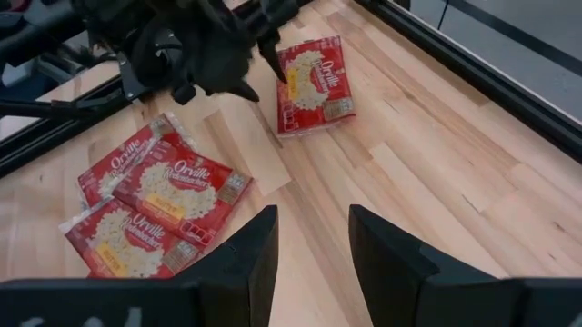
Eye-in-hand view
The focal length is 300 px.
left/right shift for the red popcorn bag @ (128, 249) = 21 cm to the left
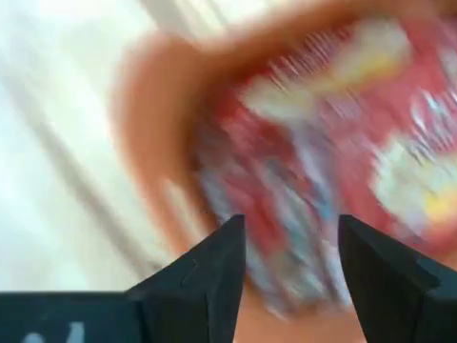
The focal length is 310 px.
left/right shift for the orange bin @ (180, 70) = 8 cm to the left
